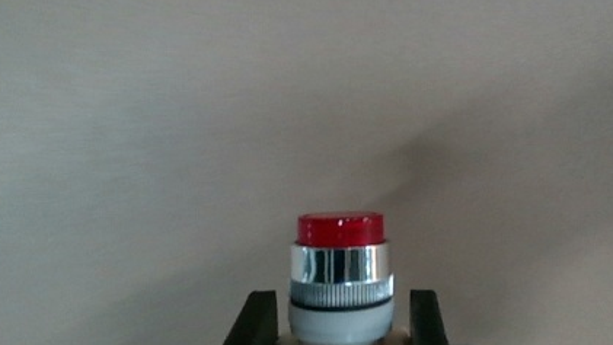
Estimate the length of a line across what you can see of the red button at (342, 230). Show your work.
Actual size ≈ 2.2 cm
Edge pixels: (299, 230), (383, 230)
Size in pixels = 383 − 299 = 84 px
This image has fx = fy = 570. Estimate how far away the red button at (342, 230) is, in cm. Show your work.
Depth = focal length × actual size ÷ size in pixels = 570 × 2.2 ÷ 84 = 14.9 cm
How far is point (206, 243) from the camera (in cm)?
19.2
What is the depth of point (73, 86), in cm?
18.2
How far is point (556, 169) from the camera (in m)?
0.183
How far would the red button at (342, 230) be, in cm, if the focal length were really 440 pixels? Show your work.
Depth = focal length × actual size ÷ size in pixels = 440 × 2.2 ÷ 84 = 11.5 cm
